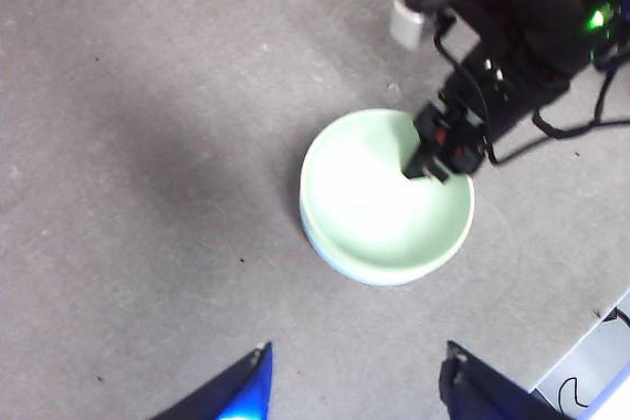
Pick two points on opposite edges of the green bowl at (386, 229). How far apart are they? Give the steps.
Actual span: about 14.6 cm
Edges: (318, 136), (440, 265)
Span in the image = sqrt((440 - 318)^2 + (265 - 136)^2) = 178 px
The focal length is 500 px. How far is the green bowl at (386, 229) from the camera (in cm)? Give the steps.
Distance from the camera = focal length * actual span / span in the image = 500 * 14.6 / 178 = 41.0 cm
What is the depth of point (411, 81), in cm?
51.4
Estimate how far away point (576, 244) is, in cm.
48.9
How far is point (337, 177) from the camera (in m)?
0.441
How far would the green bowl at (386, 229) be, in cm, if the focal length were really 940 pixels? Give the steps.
Distance from the camera = focal length * actual span / span in the image = 940 * 14.6 / 178 = 77.1 cm
